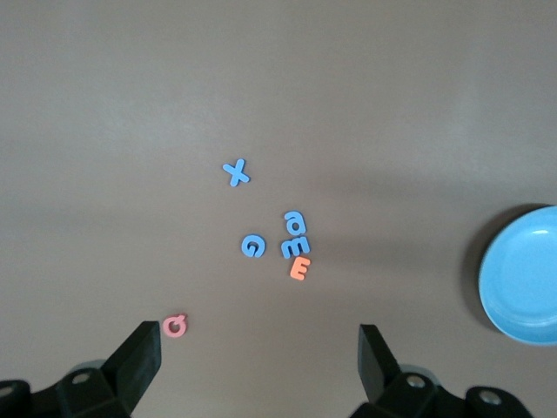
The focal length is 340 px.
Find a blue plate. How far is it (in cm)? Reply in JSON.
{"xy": [519, 265], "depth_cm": 47.1}
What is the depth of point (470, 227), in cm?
46.9
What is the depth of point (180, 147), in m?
0.450
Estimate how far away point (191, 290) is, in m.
0.484
